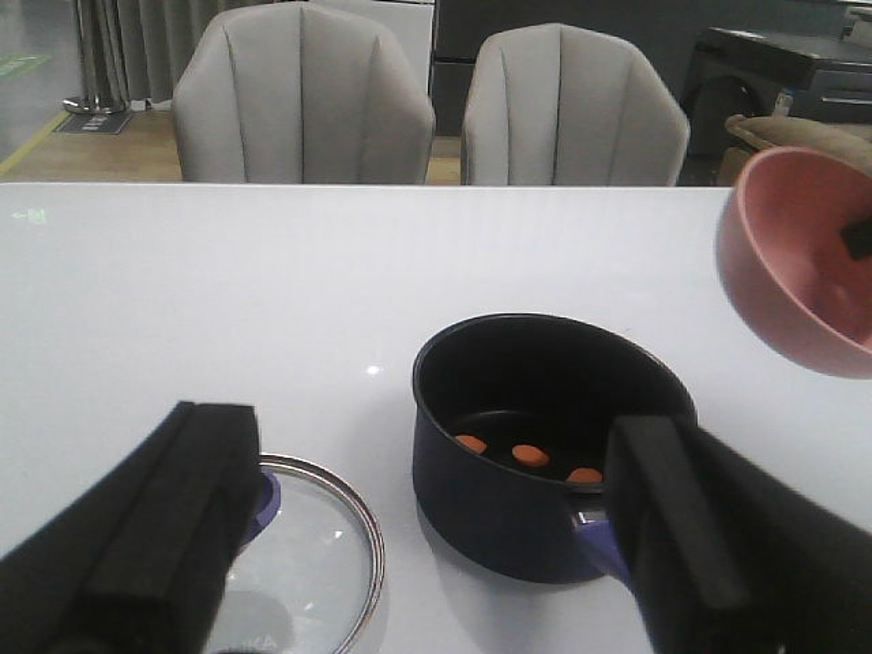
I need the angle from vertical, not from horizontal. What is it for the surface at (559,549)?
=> 8°
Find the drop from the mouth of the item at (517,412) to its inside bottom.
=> 0.09 metres
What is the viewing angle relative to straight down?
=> 58°
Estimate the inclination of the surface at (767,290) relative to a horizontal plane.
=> 74°
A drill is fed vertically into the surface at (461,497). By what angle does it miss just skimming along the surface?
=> 6°
